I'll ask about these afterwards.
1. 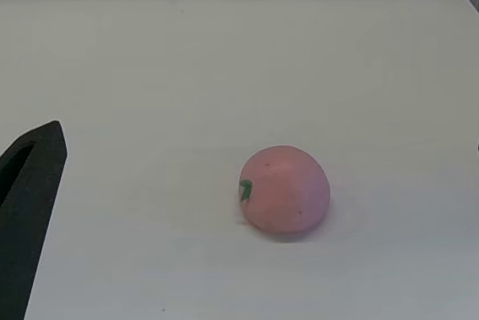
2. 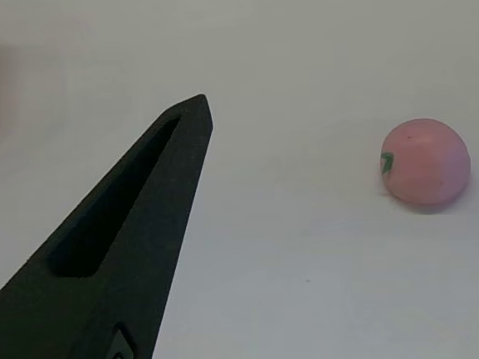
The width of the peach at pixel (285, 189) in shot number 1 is 0.068 m.
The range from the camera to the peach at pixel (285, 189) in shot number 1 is 0.390 m.
